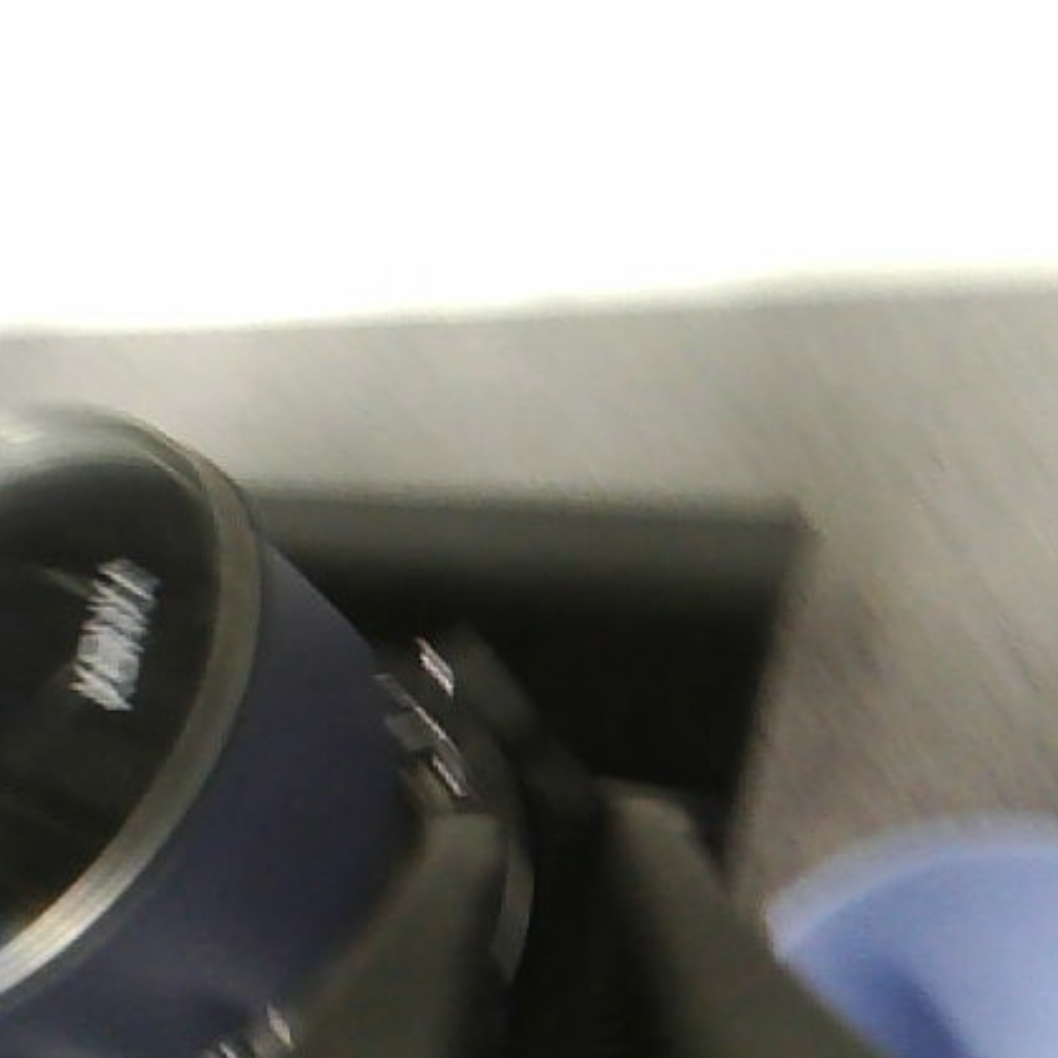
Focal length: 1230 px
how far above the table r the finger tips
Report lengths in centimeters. About 24.6 centimeters
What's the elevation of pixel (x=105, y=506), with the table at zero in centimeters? About 14.6 centimeters
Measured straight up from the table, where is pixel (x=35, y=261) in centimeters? About 6.7 centimeters
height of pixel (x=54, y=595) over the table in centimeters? About 15.3 centimeters
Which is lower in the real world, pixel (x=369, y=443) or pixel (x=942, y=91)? Pixel (x=369, y=443)
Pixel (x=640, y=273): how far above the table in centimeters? About 1.7 centimeters
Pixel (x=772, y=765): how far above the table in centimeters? About 0.0 centimeters
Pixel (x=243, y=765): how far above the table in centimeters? About 13.8 centimeters
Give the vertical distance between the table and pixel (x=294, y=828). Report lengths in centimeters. About 11.2 centimeters
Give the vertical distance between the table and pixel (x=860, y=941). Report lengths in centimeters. About 5.9 centimeters
